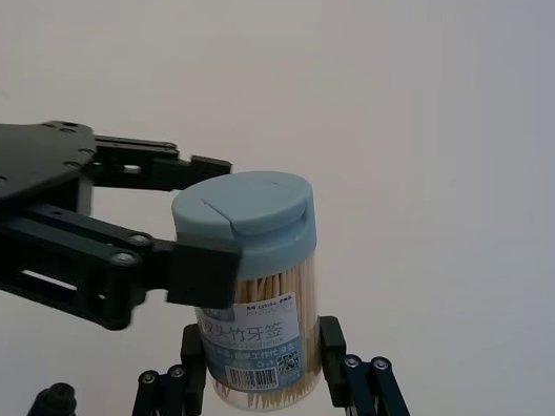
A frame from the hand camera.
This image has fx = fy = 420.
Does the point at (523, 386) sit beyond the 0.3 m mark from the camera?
yes
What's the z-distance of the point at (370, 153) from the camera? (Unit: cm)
I'd estimate 48.2 cm.
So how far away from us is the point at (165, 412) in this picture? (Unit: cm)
It's roughly 12.0 cm from the lens.
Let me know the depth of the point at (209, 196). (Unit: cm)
That's 12.6 cm.
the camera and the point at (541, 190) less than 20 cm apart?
no
